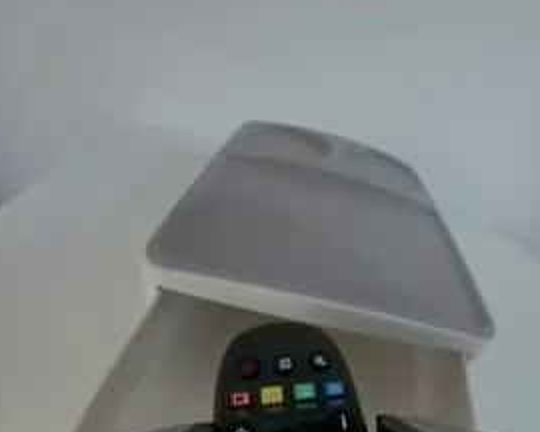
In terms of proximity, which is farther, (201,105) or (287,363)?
(201,105)

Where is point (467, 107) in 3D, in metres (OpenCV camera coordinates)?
(0.278, -0.169, 0.387)

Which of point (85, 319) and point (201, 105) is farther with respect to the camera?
point (201, 105)

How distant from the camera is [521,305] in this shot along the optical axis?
28.9 centimetres

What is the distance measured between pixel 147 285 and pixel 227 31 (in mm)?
412

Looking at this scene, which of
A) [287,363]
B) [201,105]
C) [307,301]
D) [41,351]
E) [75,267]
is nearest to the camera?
[287,363]

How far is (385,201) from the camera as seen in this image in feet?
0.743

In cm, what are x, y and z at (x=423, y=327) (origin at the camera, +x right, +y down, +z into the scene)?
(7.1, 5.0, 12.3)

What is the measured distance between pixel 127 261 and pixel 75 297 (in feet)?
0.176

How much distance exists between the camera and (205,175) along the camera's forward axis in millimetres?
209

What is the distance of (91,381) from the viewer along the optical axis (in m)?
0.154

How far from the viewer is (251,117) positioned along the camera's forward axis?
47.3 cm

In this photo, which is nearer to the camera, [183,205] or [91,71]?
[183,205]

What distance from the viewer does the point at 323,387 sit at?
92mm

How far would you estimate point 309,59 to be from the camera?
1.357 feet

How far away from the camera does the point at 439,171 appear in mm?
443

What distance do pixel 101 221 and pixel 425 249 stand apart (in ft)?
0.958

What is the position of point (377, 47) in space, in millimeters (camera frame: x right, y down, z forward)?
(139, -235, 384)

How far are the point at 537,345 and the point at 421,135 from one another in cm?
32.5

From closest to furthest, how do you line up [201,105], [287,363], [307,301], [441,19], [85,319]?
[287,363], [307,301], [85,319], [441,19], [201,105]

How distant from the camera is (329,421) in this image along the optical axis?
84mm

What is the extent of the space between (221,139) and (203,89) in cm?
8.3

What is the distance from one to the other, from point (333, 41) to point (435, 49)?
137mm
